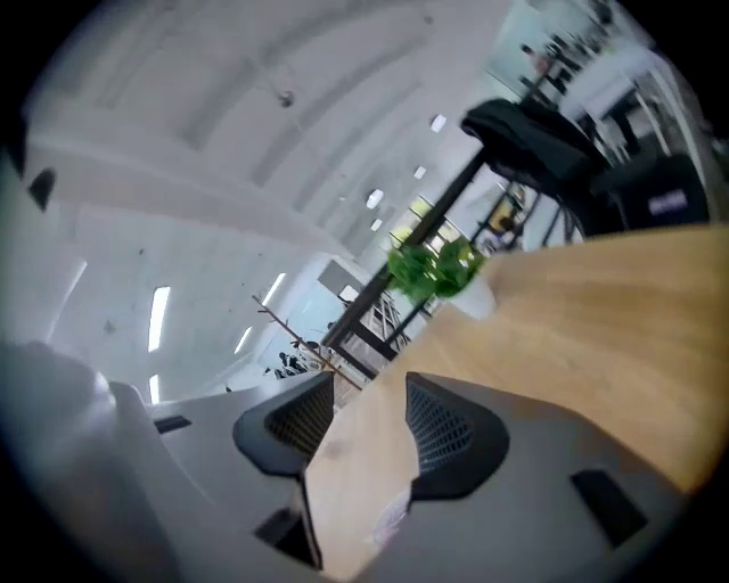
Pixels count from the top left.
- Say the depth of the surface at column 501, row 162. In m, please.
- 0.51 m, roughly.
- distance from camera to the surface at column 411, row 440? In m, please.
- 0.27 m, roughly.
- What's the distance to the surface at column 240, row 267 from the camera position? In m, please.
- The camera is 3.81 m from the surface at column 240, row 267.
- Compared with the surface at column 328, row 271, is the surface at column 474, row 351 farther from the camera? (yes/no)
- no
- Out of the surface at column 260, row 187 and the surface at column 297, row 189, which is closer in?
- That would be the surface at column 260, row 187.
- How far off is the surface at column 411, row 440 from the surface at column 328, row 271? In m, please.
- They're about 5.73 m apart.
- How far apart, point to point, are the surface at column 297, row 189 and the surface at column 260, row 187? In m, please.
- About 1.11 m apart.
